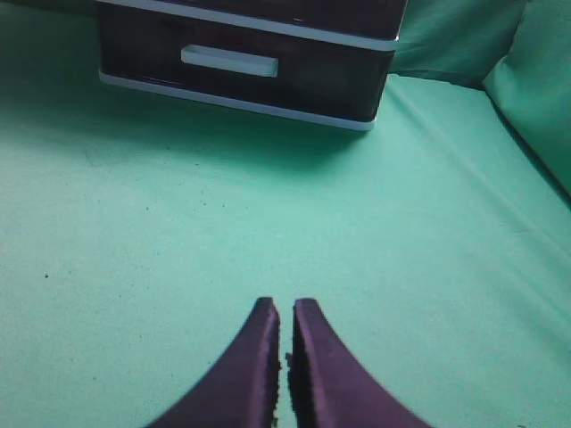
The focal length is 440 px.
> Now find how far the green cloth located at (427, 267) is from pixel (326, 292). A rough figure will do. Spell it out.
nine centimetres
> What's the length of the vector from pixel (305, 20) to pixel (404, 151)? A rough figure will do. Spell it out.
seventeen centimetres
> Depth reading at the green cloth located at (427, 267)? A rough figure will do. Spell it out.
thirty-three centimetres
> please estimate depth for pixel (305, 20)
A rough figure will do. Spell it out.
forty-three centimetres
